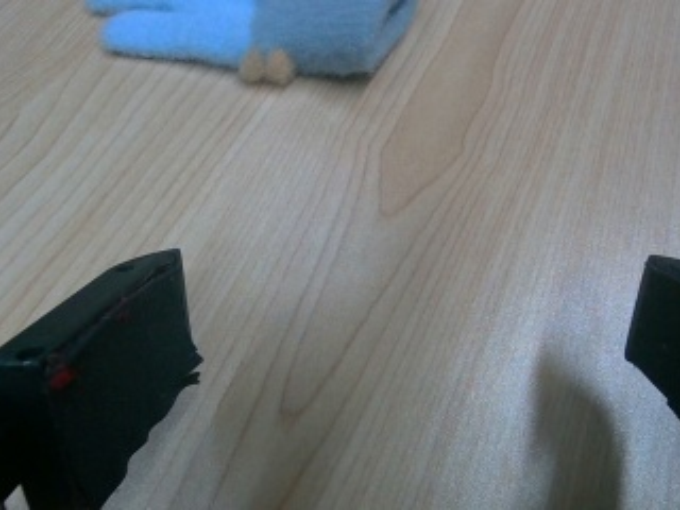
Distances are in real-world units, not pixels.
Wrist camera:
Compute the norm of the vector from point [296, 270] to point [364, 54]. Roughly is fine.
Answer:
approximately 72 millimetres
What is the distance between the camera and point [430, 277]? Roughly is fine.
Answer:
approximately 117 millimetres
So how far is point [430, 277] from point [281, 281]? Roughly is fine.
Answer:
approximately 38 millimetres
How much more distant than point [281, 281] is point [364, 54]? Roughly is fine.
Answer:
approximately 22 millimetres
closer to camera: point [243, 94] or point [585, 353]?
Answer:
point [585, 353]
